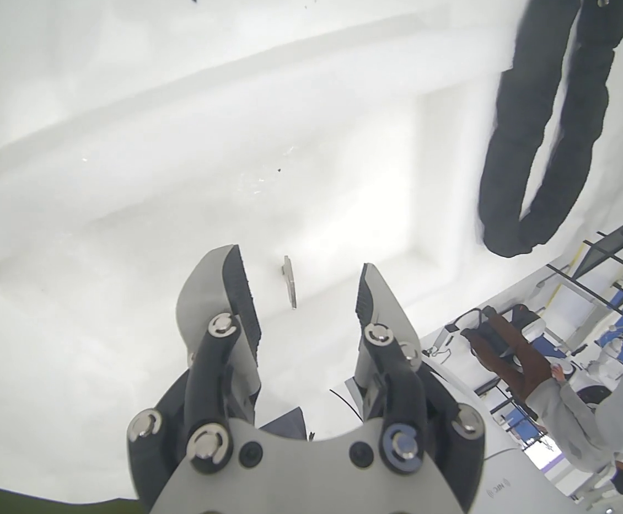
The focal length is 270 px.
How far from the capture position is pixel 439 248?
0.610 feet

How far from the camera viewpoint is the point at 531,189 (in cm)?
26.6

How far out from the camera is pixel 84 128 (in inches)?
3.99

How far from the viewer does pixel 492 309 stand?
7.631 ft

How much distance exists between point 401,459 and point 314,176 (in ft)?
0.427

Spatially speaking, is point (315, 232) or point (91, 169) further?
point (315, 232)

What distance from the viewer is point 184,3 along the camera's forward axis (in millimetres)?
96

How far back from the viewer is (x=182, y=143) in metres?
0.114

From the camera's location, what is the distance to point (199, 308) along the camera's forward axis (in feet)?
0.314

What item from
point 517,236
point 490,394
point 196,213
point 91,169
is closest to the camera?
point 91,169

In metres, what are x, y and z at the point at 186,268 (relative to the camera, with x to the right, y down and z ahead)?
(-0.071, 0.006, 0.147)

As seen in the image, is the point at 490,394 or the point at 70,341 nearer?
the point at 70,341

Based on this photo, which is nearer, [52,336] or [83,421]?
[52,336]

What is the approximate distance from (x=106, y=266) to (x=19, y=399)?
0.127 metres

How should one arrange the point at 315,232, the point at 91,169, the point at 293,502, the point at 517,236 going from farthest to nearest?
the point at 517,236 → the point at 315,232 → the point at 91,169 → the point at 293,502

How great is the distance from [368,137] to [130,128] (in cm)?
11.5

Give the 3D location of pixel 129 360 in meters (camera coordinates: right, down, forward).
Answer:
(-0.121, 0.069, 0.165)

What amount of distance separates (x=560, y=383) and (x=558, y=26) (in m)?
2.587

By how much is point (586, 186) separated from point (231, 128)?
0.437m

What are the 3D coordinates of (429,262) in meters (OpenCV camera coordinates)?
(0.089, 0.004, 0.200)

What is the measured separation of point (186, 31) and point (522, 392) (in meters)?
2.703

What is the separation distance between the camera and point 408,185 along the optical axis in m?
0.173

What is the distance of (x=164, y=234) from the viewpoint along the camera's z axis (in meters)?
0.133
